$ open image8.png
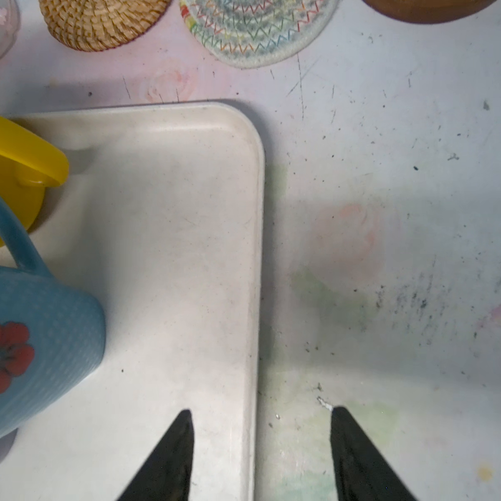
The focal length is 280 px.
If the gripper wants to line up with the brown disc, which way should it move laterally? Left.
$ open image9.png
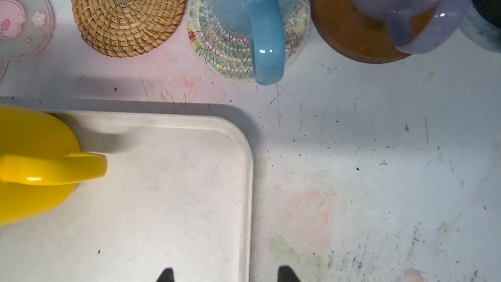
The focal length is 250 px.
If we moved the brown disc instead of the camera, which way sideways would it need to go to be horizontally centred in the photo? Left.
